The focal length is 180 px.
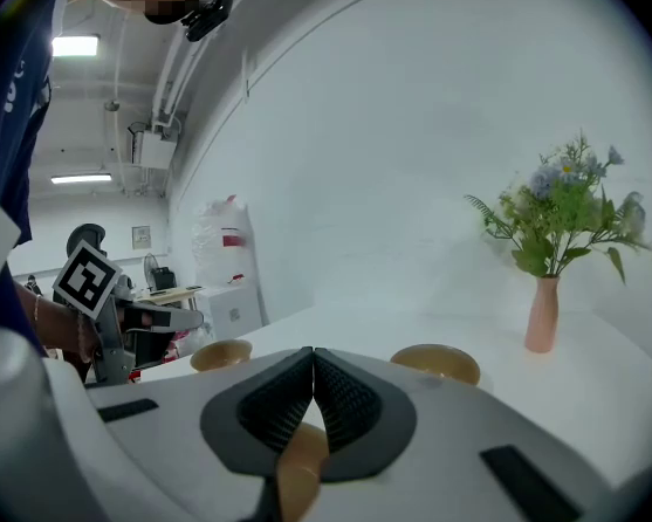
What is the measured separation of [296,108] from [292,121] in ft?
0.22

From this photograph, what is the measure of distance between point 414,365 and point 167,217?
5.72 meters

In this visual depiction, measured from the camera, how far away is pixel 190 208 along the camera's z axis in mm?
1928

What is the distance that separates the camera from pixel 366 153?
51.3cm

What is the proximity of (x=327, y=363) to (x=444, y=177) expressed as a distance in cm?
51.4

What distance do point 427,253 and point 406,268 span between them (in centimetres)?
7.3

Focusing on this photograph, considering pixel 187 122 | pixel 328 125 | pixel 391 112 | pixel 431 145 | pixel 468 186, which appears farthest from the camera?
pixel 187 122

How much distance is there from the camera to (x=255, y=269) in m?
0.98

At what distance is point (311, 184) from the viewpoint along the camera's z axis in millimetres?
663

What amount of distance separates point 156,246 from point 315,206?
16.925ft

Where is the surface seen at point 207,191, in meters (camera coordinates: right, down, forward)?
(-1.132, -0.684, 1.439)

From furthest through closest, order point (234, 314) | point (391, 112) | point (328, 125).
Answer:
point (234, 314)
point (328, 125)
point (391, 112)

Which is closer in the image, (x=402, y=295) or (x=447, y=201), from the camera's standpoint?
(x=447, y=201)

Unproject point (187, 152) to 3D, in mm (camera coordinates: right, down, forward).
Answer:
(-2093, -1695, 2022)

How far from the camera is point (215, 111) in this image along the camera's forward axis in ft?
4.21

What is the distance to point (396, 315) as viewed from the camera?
493mm

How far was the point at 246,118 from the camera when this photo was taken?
936mm

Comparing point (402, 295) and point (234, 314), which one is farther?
point (234, 314)

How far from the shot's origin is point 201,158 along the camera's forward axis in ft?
5.07

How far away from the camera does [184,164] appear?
2.17 m

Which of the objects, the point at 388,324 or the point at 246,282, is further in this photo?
the point at 246,282

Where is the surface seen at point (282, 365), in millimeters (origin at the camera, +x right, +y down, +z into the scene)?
(-22, 55, 83)

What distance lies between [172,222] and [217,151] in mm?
3035
